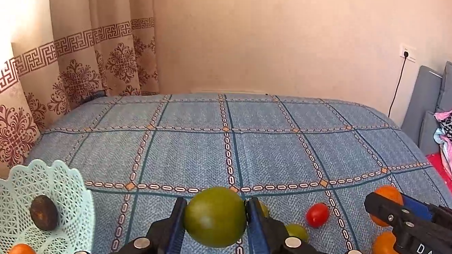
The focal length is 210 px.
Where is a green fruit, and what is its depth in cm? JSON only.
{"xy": [215, 217], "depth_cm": 10.7}
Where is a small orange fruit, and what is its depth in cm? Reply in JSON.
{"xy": [387, 191], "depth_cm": 14.1}
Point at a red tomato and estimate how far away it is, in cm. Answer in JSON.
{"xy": [317, 214], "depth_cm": 20.2}
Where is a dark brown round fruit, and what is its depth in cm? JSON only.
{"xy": [44, 213], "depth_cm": 17.4}
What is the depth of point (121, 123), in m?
0.364
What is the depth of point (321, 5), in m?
0.785
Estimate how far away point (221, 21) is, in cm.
88.4
